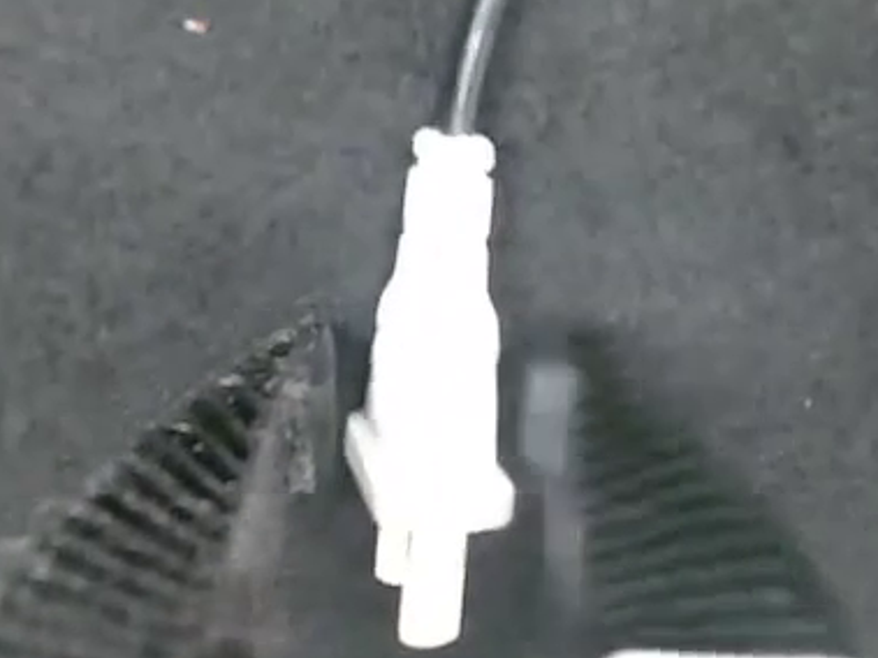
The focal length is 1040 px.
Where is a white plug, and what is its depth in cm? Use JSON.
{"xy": [422, 443], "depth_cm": 10.9}
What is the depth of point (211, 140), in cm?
11.2
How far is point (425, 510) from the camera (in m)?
0.106
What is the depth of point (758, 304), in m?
0.123
